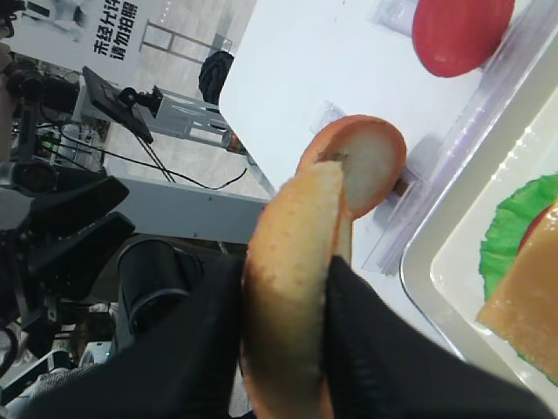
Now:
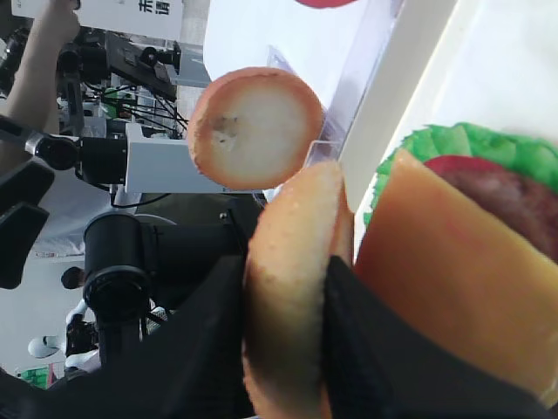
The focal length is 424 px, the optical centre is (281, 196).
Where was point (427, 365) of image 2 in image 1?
on the gripper
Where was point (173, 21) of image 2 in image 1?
[127, 67]
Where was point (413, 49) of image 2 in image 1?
[519, 117]
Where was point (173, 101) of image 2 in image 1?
[150, 143]
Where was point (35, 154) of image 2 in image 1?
[9, 177]
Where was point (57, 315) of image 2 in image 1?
out of view
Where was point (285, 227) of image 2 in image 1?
moved
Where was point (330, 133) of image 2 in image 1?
[410, 178]
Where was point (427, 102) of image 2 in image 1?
[525, 158]
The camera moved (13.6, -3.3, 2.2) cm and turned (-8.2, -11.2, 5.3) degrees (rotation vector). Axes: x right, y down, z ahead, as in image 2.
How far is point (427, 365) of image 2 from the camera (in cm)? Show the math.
Match in image 1: it moves with the camera, so can't triangulate
Depth ~ 6.7 cm
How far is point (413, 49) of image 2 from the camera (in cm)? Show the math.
Match in image 1: (519, 117)
Lens distortion: small
Corrected for the turn = (519, 117) rotated by (8.2, 11.2, -5.3) degrees = (645, 4)
Parallax in x = 645 - 413 = 232 px
Pixels from centre = 645 - 281 = 364 px
Depth = (focal length * move right - pixels from centre * move ahead) / parallax = (424 * 13.6 - 364 * 2.2) / 232 = (5766.4 - 800.8) / 232 = 4965.6 / 232 = 21.4 cm
